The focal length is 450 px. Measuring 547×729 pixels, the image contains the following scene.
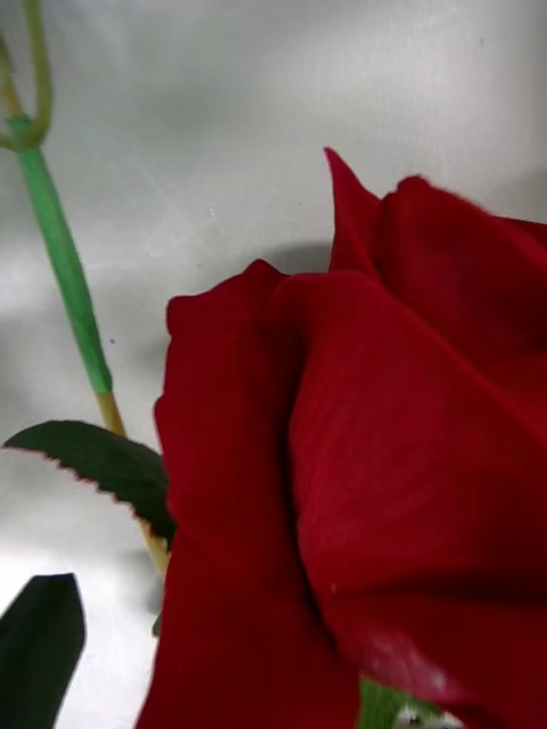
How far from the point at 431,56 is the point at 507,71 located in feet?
0.042

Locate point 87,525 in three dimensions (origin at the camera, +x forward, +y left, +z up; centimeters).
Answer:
(11.5, 4.7, -4.1)

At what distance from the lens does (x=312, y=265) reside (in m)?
0.088

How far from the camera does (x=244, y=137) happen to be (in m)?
0.084

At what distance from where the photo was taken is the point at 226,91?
8.2 centimetres

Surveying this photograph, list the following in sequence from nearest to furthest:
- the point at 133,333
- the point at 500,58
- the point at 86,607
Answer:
1. the point at 500,58
2. the point at 133,333
3. the point at 86,607

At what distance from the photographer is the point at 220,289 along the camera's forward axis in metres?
0.071

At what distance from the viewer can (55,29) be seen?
0.273 ft

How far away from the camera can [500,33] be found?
73 mm

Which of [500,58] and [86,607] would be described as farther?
[86,607]

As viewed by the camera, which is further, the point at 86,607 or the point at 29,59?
the point at 86,607

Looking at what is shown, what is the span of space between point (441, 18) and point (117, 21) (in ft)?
0.187

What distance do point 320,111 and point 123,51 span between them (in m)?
0.039

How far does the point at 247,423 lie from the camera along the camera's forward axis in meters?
0.060

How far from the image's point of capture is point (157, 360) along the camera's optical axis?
0.099m

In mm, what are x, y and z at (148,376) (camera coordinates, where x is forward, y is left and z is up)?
(100, 27, -2)

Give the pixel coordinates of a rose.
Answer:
(376, 490)

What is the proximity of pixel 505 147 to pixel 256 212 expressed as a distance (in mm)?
46
